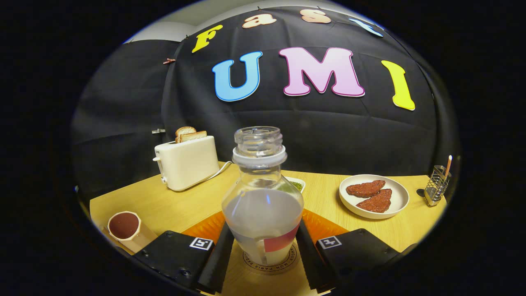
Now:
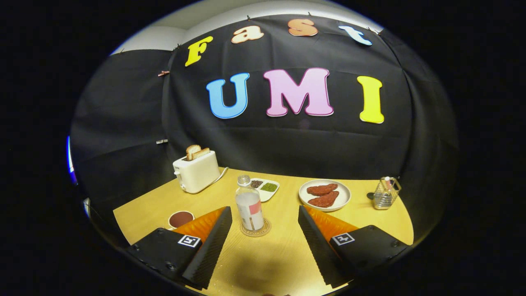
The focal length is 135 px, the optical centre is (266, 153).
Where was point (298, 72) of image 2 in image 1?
[319, 51]
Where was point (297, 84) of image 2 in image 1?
[319, 61]
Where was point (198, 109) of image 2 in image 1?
[201, 93]
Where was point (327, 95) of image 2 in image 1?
[355, 75]
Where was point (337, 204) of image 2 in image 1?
[395, 207]
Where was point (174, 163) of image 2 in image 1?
[156, 147]
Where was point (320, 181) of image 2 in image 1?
[362, 178]
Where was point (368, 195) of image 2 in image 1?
[418, 192]
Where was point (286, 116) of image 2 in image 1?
[308, 95]
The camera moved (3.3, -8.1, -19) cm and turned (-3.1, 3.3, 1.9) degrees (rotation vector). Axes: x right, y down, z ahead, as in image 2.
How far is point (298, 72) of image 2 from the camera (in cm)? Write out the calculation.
Match in image 1: (319, 51)
Lens distortion: too large to triangulate
Estimated depth ≈ 56.6 cm
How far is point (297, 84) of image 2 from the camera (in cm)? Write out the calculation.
Match in image 1: (319, 61)
Lens distortion: too large to triangulate
Estimated depth ≈ 59.0 cm
